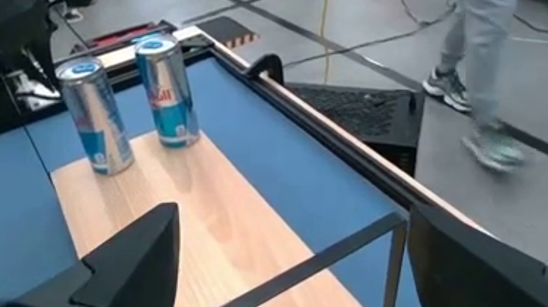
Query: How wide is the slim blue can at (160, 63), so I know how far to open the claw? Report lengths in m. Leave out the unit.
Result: 0.049
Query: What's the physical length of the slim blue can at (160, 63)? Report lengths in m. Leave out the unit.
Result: 0.138
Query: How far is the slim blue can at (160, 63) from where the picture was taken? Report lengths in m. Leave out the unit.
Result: 0.544
